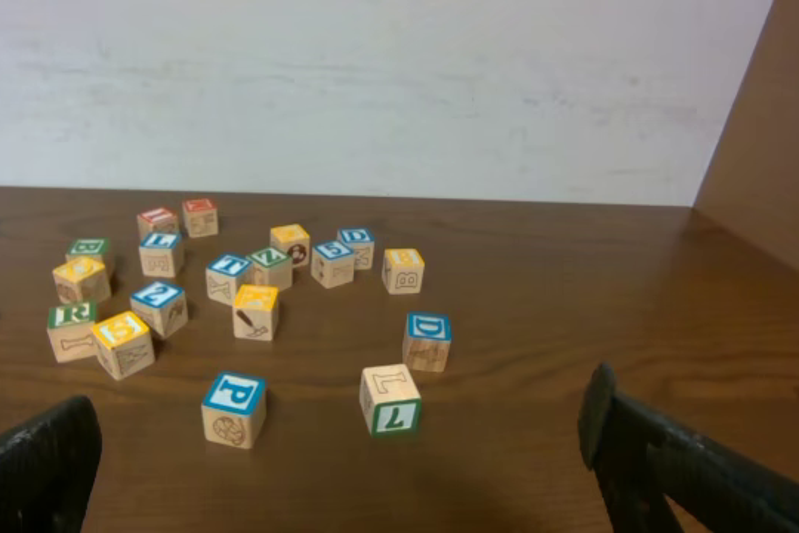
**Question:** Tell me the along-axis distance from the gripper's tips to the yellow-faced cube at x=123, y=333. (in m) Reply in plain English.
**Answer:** Ignoring sideways offset, the yellow-faced cube at x=123, y=333 is ahead of the fingertips along the gripper's pointing direction by 0.200 meters.

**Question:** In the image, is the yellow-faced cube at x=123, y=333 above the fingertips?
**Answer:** Yes.

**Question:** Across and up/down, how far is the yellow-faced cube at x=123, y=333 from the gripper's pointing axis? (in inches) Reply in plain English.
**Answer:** In the gripper's own frame, pointing the fingers straight at the yellow-faced cube at x=123, y=333 calls for a shift of 5.7 inches left and 4.1 inches down.

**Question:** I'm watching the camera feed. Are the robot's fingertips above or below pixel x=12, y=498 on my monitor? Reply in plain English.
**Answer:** The robot's fingertips appear above pixel x=12, y=498 in the camera image.

